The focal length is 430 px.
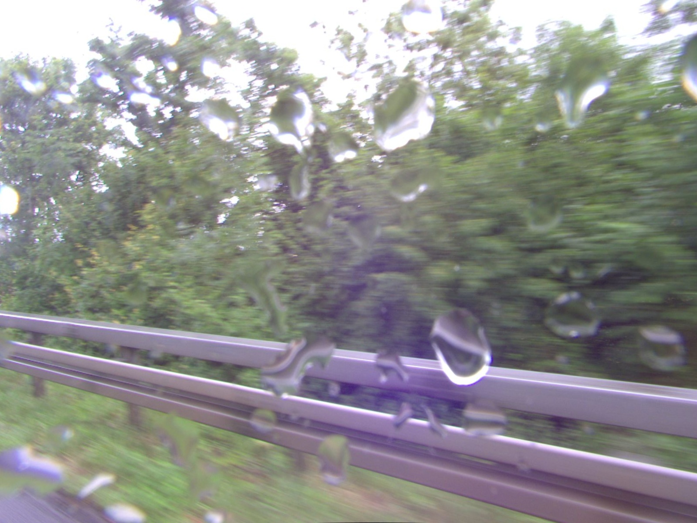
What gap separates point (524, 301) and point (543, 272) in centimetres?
55

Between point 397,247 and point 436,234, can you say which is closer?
point 436,234

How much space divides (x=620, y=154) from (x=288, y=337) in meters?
5.80

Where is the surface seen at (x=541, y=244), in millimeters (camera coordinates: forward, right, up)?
(5151, 2381, 199)

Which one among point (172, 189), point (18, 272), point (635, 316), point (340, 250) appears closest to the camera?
point (635, 316)

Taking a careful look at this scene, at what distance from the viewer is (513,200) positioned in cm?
516

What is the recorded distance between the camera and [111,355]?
8.03 meters

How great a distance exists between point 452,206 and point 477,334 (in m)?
2.14

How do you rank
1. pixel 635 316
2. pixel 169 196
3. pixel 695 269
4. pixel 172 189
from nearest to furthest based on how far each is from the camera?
pixel 695 269 → pixel 635 316 → pixel 169 196 → pixel 172 189

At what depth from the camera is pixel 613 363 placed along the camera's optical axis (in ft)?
38.7

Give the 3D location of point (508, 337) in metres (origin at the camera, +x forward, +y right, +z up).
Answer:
(4.67, 1.79, -0.81)

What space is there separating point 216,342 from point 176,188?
4800 millimetres

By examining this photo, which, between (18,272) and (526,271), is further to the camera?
(18,272)

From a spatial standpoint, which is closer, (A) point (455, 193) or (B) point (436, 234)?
(B) point (436, 234)

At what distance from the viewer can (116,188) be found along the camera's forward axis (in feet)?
30.1

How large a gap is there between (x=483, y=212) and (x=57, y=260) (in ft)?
27.7

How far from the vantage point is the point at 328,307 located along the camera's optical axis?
639 cm

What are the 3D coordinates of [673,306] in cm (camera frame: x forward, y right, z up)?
(408, 323, -43)

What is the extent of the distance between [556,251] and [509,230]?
73 centimetres

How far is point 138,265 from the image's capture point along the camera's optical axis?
8.10m

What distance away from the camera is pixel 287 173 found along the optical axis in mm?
8887

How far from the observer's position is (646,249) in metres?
3.31

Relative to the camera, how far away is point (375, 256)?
5.21 metres
